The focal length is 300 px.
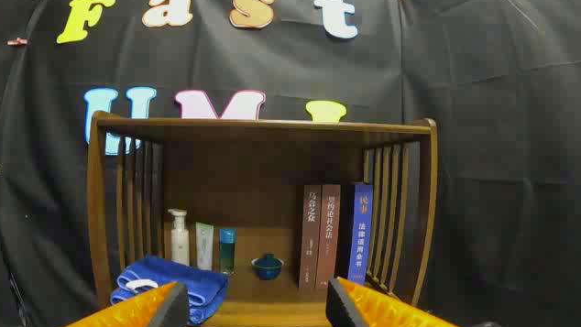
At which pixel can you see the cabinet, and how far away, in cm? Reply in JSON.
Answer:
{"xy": [261, 231], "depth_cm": 76.5}

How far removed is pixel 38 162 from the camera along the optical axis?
0.963 meters

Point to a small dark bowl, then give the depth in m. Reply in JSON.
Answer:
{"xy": [268, 267], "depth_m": 0.653}

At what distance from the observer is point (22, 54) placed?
3.120 ft

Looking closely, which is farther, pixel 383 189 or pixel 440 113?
pixel 440 113

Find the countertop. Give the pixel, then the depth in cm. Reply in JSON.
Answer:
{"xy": [270, 304], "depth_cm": 53.2}

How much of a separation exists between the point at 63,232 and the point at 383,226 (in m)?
1.244

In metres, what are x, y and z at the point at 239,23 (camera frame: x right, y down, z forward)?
(-0.214, -0.725, 1.203)

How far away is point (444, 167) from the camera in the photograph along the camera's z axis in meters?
1.009

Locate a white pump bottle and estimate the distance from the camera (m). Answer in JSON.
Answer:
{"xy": [180, 237], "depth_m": 0.644}

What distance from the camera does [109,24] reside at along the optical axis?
109.9cm

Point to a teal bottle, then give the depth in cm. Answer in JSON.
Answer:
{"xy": [226, 250], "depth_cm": 65.6}

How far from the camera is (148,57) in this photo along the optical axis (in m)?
1.118

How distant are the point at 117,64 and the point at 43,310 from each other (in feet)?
4.662

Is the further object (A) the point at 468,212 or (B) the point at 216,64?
(B) the point at 216,64

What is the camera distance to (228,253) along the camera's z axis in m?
0.658

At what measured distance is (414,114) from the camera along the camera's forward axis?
1181 mm

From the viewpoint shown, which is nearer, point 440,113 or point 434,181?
point 434,181

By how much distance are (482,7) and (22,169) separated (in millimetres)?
2078

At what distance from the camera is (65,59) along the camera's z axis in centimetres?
102.8

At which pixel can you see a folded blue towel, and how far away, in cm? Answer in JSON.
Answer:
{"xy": [196, 286], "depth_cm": 48.5}

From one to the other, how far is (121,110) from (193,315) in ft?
3.272

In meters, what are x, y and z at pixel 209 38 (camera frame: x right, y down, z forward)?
(-0.341, -0.630, 1.168)
